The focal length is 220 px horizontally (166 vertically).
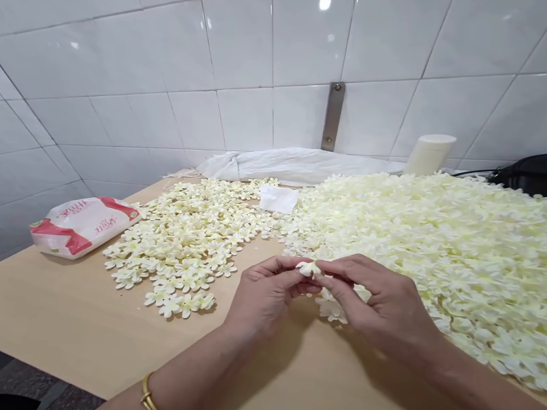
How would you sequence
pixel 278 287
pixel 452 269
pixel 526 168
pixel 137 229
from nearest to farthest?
pixel 278 287 < pixel 452 269 < pixel 137 229 < pixel 526 168

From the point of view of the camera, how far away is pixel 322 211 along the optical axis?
1.345ft

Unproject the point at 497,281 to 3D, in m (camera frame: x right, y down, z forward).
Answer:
(0.240, 0.109, 0.244)

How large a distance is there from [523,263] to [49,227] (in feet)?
2.102

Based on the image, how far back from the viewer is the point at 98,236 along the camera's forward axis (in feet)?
1.155

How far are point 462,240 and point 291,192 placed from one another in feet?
0.893

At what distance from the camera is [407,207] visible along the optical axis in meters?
0.346

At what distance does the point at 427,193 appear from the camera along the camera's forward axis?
37.2cm

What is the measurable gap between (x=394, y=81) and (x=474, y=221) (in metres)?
0.395

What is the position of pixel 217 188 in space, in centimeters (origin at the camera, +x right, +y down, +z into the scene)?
(-14.2, -5.6, 53.6)

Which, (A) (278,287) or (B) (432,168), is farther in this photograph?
(B) (432,168)

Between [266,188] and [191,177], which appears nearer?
[266,188]

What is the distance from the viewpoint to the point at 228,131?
0.616 meters

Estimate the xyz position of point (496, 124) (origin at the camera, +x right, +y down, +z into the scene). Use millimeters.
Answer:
(450, -216, 469)

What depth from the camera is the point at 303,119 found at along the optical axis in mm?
546

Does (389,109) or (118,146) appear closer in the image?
(389,109)

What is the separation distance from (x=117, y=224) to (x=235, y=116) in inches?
17.85

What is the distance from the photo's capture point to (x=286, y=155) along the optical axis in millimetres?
569

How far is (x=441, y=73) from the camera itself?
435 millimetres

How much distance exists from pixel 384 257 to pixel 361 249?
0.108ft

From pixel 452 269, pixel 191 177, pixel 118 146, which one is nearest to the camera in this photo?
pixel 452 269

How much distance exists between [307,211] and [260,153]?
0.281 meters

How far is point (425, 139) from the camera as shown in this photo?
445 mm
